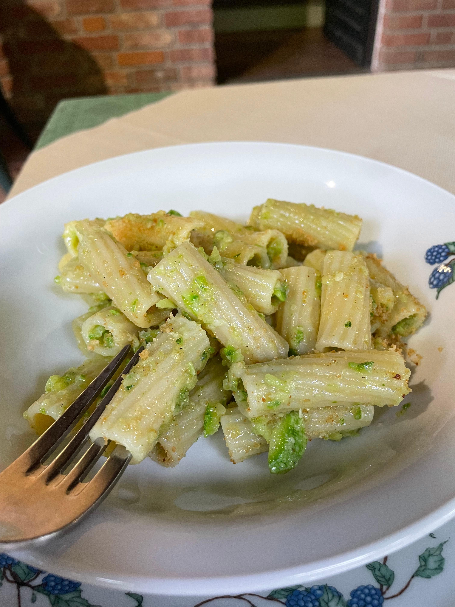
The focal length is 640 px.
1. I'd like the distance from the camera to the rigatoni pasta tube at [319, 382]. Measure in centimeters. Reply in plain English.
The rigatoni pasta tube at [319, 382] lies at roughly 16.2 cm from the camera.
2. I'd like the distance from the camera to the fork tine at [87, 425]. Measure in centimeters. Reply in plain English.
The fork tine at [87, 425] lies at roughly 15.9 cm from the camera.
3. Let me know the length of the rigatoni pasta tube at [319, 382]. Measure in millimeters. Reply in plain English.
Judging from the image, the rigatoni pasta tube at [319, 382] is about 46 mm long.
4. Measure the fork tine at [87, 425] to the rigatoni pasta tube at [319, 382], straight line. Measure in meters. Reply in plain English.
The straight-line distance between the fork tine at [87, 425] and the rigatoni pasta tube at [319, 382] is 0.059 m.
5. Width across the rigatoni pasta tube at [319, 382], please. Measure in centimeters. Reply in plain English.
From the image, the width of the rigatoni pasta tube at [319, 382] is estimated at 1.3 cm.
